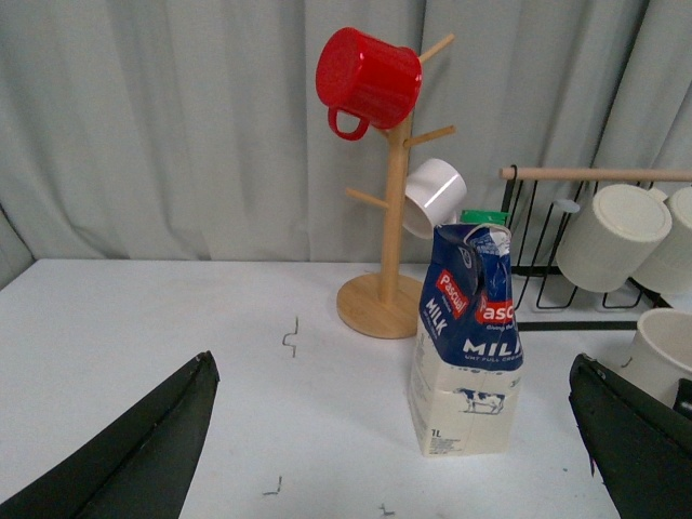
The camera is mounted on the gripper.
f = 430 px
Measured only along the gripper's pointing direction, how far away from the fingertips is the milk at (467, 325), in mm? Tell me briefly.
Roughly 155 millimetres.
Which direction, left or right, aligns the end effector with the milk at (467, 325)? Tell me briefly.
Right for the milk at (467, 325).
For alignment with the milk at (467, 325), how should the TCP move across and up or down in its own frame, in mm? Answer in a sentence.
The gripper should go 73 millimetres right and 111 millimetres down.
